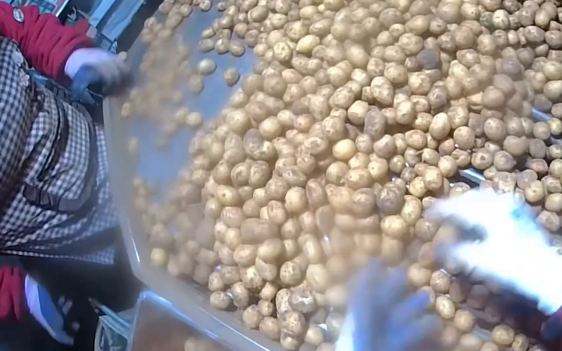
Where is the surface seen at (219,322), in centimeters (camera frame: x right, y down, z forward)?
(-10.3, 21.3, 49.7)

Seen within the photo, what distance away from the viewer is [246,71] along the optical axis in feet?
2.18

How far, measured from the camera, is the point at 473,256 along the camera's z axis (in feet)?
0.96

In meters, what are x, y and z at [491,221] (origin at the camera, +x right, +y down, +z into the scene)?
(0.193, 0.037, 0.280)

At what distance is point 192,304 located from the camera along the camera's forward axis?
1.739 feet

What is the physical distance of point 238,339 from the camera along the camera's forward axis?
0.48 meters

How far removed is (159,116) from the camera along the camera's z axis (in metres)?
0.69

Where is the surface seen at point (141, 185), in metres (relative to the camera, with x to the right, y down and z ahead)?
(-0.275, 0.005, 0.653)

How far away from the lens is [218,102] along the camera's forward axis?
0.67m

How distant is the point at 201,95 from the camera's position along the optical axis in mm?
679

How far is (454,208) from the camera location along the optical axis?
0.32 metres

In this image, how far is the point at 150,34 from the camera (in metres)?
0.78
